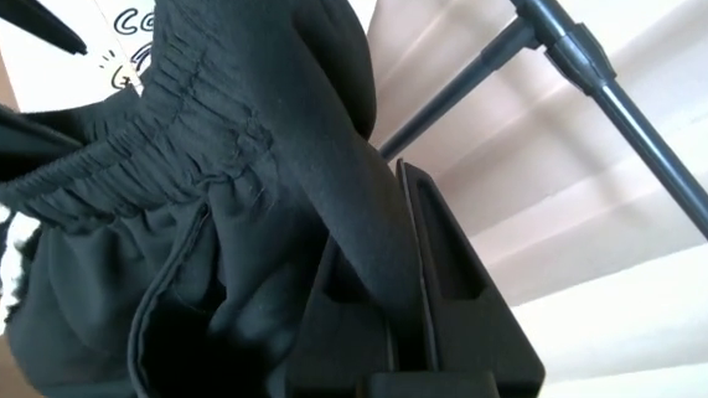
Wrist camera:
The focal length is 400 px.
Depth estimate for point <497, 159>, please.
Maybe 70.0 cm.

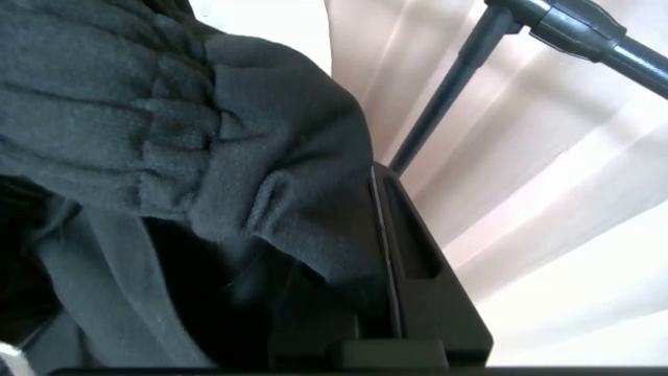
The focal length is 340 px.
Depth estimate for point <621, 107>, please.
Maybe 46.5 cm.

